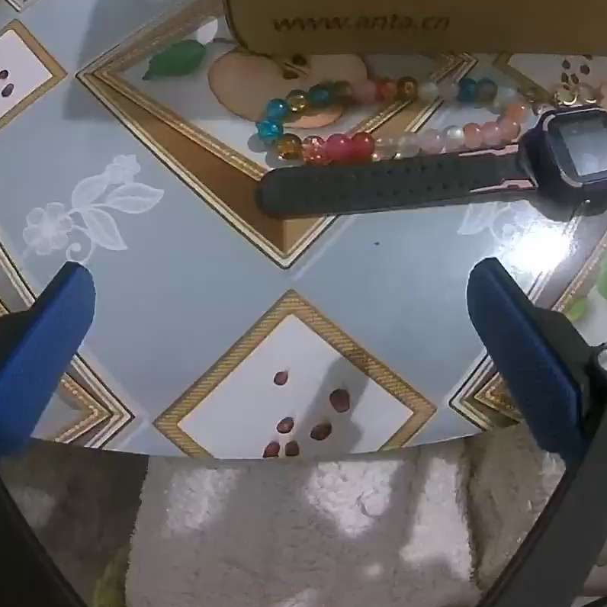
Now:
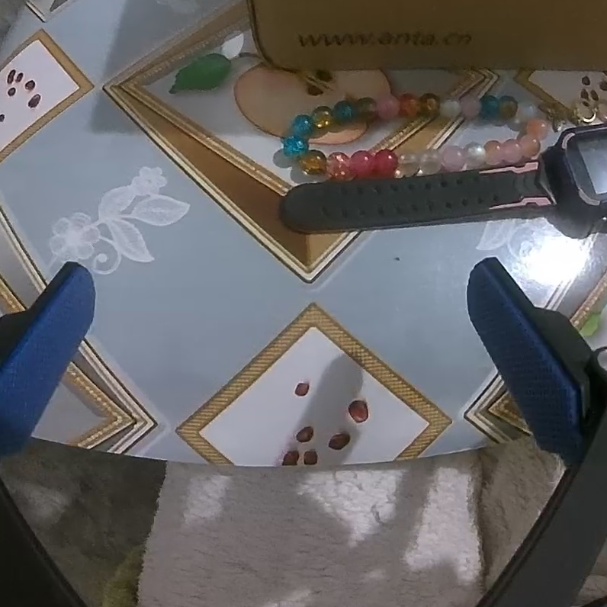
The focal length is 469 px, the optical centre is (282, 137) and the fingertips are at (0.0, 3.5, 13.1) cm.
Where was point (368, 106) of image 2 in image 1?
[345, 89]
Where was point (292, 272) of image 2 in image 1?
[268, 258]
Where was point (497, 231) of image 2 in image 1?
[478, 214]
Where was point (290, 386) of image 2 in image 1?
[268, 375]
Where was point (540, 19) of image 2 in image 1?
[518, 1]
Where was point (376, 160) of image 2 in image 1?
[352, 143]
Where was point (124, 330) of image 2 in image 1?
[102, 321]
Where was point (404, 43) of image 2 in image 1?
[381, 27]
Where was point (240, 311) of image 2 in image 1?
[216, 299]
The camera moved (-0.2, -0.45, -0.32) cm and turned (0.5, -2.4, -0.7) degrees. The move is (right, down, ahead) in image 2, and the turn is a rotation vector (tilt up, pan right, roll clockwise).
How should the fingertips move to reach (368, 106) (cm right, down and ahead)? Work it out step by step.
Match in image 1: (345, 89)
Lens distortion: small
Corrected for the turn = (345, 89) rotated by (-0.5, 2.4, 0.7) degrees = (366, 94)
Disparity in y = 94 - 106 = -12 px
Pixels from centre = 94 - 137 = -43 px
Depth = (focal length × move down - pixels from centre × move ahead) / disparity = (469 × (-0.45) - (-43) × (-0.32)) / (-12) = (-211.05 - 13.76) / (-12) = -224.81 / (-12) = 18.7 cm
Right of the camera = (x - centre x) × depth / focal length = (368 - 282) × 18.7 / 469 = 3.4 cm
Down from the camera = (y - centre y) × depth / focal length = (106 - 137) × 18.7 / 469 = -1.2 cm
Offset = (right, down, depth) - fingertips = (3.4, -1.2, 18.7) - (0.0, 3.5, 13.1) = (3.4, -4.7, 5.6) cm
Is that point where the fingertips would close? no
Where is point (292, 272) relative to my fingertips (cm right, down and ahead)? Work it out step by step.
Match in image 1: (268, 258)
Lens distortion: small
Corrected for the turn = (268, 258) rotated by (-0.5, 2.4, 0.7) degrees = (286, 262)
Disparity in y = 262 - 272 = -10 px
Pixels from centre = 262 - 137 = 125 px
Depth = (focal length × move down - pixels from centre × move ahead) / disparity = (469 × (-0.45) - 125 × (-0.32)) / (-10) = (-211.05 - (-40)) / (-10) = -171.05 / (-10) = 17.1 cm
Right of the camera ≈ 0.4 cm
Down from the camera ≈ 5.1 cm
Offset = (right, down, depth) - fingertips = (0.4, 5.1, 17.1) - (0.0, 3.5, 13.1) = (0.4, 1.6, 4.0) cm
Is that point where the fingertips would close? no
